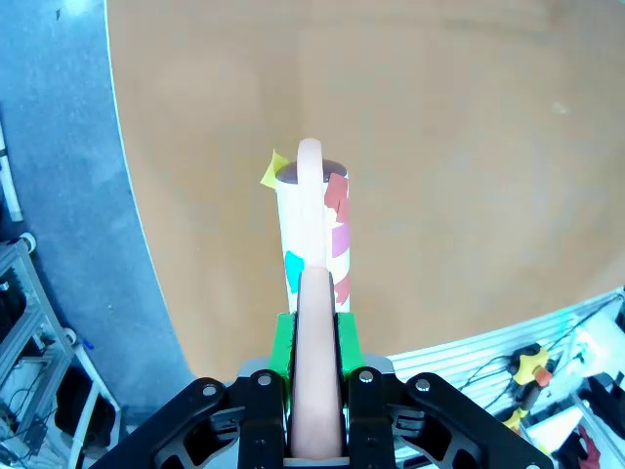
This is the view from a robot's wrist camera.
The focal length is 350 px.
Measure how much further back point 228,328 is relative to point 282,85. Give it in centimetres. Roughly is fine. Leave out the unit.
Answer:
11
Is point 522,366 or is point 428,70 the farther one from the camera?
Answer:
point 522,366
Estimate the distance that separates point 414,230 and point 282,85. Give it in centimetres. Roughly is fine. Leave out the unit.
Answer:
24
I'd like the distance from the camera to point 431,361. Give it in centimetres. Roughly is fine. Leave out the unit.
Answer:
67
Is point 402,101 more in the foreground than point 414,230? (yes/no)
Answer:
Yes.
